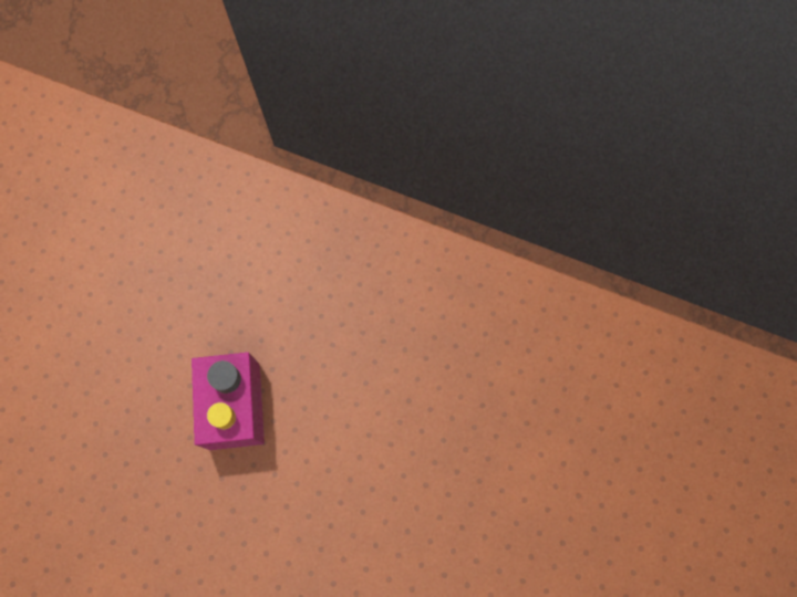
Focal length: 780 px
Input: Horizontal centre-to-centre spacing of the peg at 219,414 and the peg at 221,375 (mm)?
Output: 27 millimeters
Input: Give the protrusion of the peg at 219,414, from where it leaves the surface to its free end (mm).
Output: 15 millimeters
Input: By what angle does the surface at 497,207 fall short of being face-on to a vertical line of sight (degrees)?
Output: 90°
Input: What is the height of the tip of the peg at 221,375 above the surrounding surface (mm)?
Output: 15 millimeters
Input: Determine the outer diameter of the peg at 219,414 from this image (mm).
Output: 16 millimeters
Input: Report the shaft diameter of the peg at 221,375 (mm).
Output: 21 millimeters
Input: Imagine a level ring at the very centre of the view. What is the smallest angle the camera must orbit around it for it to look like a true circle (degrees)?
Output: 16°
